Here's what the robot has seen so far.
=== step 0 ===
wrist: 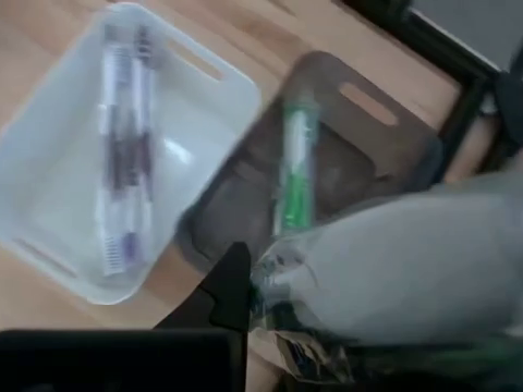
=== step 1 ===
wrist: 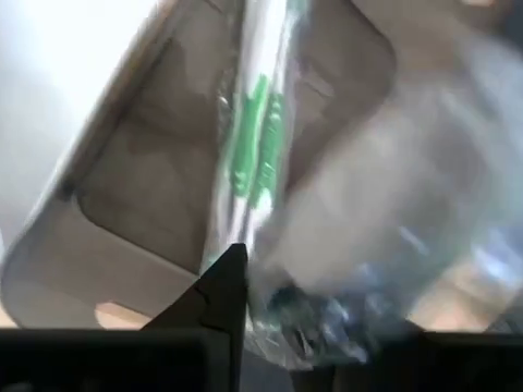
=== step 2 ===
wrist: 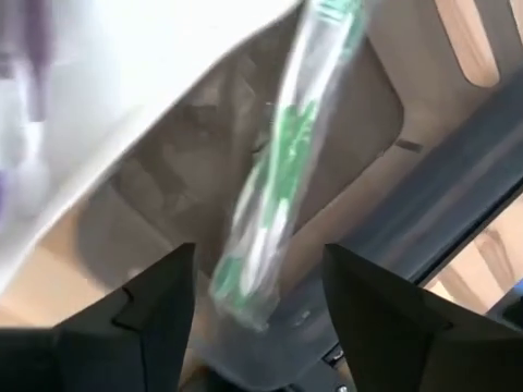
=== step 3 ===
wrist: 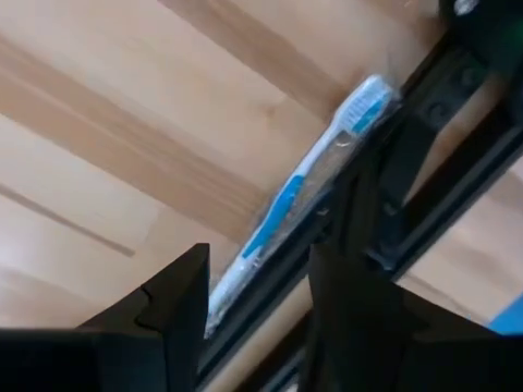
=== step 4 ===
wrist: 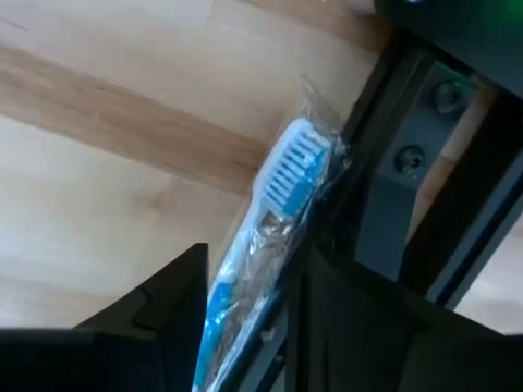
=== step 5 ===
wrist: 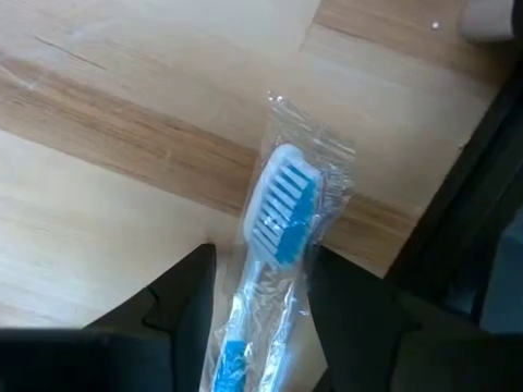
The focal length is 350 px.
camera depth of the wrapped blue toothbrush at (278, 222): 4 inches
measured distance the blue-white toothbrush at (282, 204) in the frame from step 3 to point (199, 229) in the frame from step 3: 2 inches
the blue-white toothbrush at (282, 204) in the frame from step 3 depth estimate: 8 inches
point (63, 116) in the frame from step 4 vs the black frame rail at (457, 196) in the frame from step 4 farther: the black frame rail at (457, 196) in the frame from step 4
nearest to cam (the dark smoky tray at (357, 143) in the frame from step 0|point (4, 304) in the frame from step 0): point (4, 304) in the frame from step 0
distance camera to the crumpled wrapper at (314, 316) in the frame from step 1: 3 inches
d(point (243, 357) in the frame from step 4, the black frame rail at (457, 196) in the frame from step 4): 4 inches
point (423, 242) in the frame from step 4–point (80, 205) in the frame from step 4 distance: 5 inches
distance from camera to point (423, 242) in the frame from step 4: 6 inches
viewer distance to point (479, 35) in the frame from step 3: 7 inches
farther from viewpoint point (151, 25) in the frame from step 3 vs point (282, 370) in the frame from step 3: point (282, 370) in the frame from step 3
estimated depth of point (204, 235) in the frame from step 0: 13 inches
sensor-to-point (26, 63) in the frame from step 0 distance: 12 inches
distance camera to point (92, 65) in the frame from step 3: 7 inches
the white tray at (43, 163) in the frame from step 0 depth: 11 inches
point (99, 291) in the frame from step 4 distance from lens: 5 inches
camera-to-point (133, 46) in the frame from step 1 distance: 6 inches
